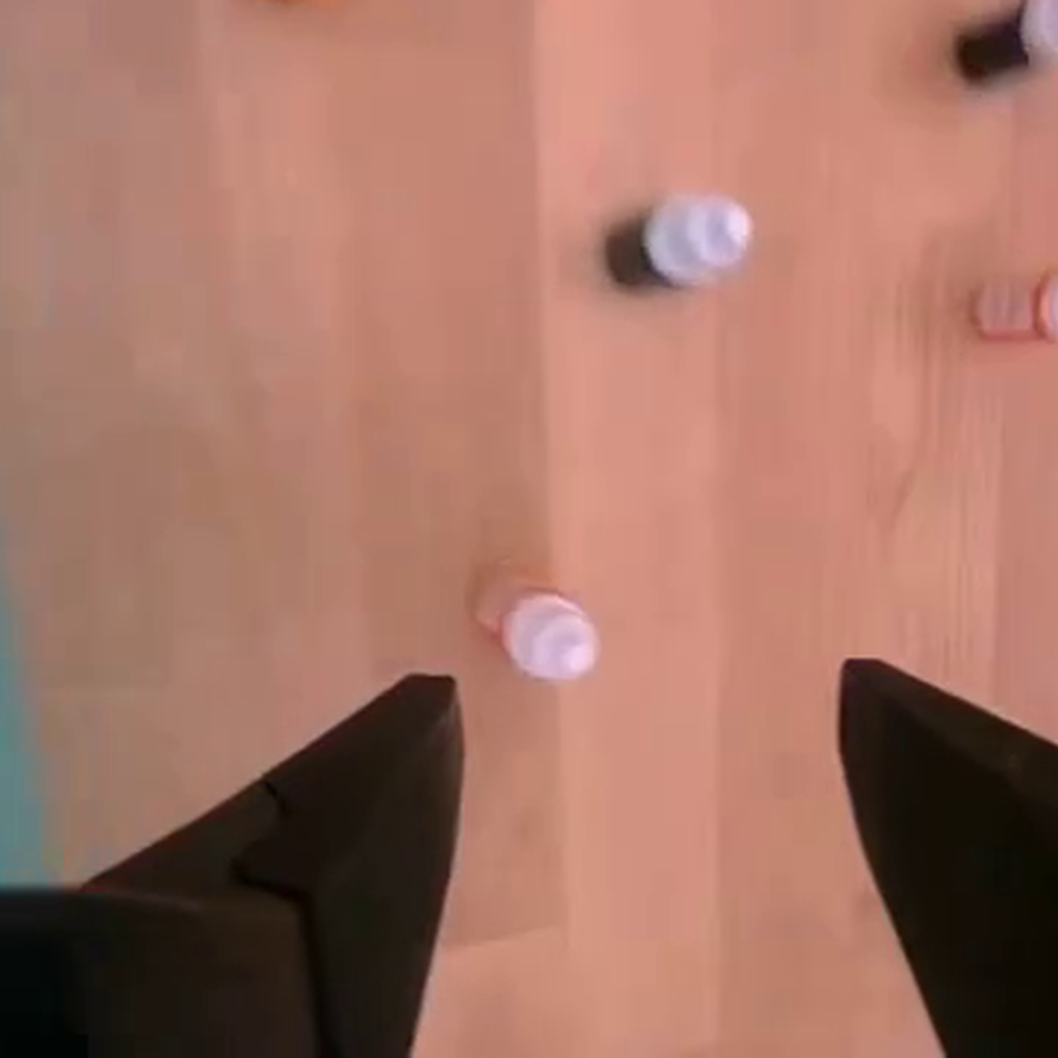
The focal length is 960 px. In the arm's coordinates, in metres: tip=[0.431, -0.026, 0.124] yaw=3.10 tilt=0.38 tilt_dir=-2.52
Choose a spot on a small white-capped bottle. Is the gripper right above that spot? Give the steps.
Small white-capped bottle: pixel (542, 627)
Going straight down, the gripper lands at: (445, 542)
Gap right in the image ≈ 0.016 m
Gap up in the image ≈ -0.015 m
Image right, in the arm's axes = (cos(yaw), sin(yaw)) = (cos(3.10), sin(3.10)) = (-0.999, 0.042)
Image up, in the arm's axes = (-sin(yaw), cos(yaw)) = (-0.042, -0.999)
Move = gap right * image right + gap up * image up = 0.016 * (-0.999, 0.042) + (-0.015) * (-0.042, -0.999) = (-0.015, 0.016) m
New position = tip + move = (0.431, -0.026) + (-0.015, 0.016) = (0.416, -0.010) m
Distance to move = sqrt((-0.015)^2 + 0.016^2) = 0.022 m
Lined up (within 0.02 m)? 0.022 >= 0.02, so no
